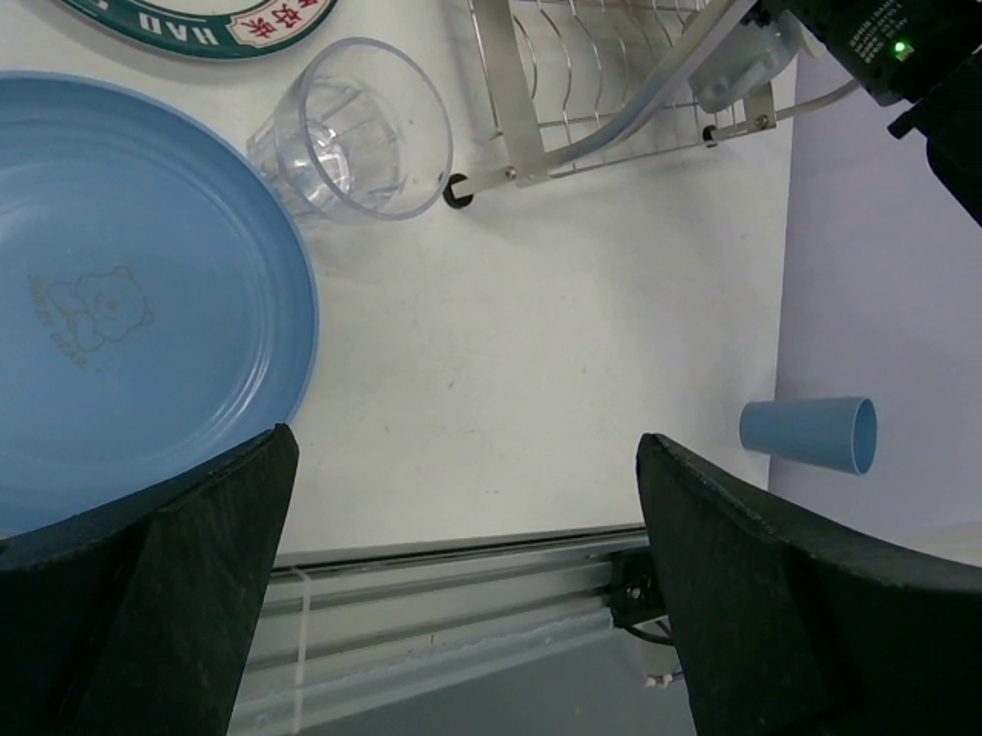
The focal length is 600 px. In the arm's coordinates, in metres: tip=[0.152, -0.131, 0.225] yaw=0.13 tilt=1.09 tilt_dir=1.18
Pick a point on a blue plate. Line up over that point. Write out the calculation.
Blue plate: at (158, 298)
Going straight down, the gripper lands at: (189, 399)
Error right in the picture: about -0.014 m
Error up in the picture: about 0.051 m
Picture right, in the arm's axes = (cos(yaw), sin(yaw)) = (cos(0.13), sin(0.13)) = (0.992, 0.130)
Picture up, in the arm's axes = (-sin(yaw), cos(yaw)) = (-0.130, 0.992)
Move = error right * picture right + error up * picture up = -0.014 * (0.992, 0.130) + 0.051 * (-0.130, 0.992) = (-0.021, 0.049) m
New position = tip + move = (0.152, -0.131) + (-0.021, 0.049) = (0.131, -0.082) m
Length of the move = sqrt((-0.021)^2 + 0.049^2) = 0.053 m
Lined up already (within 0.02 m)? 0.053 >= 0.02, so no
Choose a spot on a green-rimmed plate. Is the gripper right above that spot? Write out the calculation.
Green-rimmed plate: at (217, 29)
Going straight down, the gripper lands at: (189, 399)
Error right in the picture: about 0.008 m
Error up in the picture: about 0.190 m
Picture right, in the arm's axes = (cos(yaw), sin(yaw)) = (cos(0.13), sin(0.13)) = (0.992, 0.130)
Picture up, in the arm's axes = (-sin(yaw), cos(yaw)) = (-0.130, 0.992)
Move = error right * picture right + error up * picture up = 0.008 * (0.992, 0.130) + 0.190 * (-0.130, 0.992) = (-0.017, 0.190) m
New position = tip + move = (0.152, -0.131) + (-0.017, 0.190) = (0.135, 0.059) m
Length of the move = sqrt((-0.017)^2 + 0.190^2) = 0.191 m
Lined up (within 0.02 m)? 0.191 >= 0.02, so no
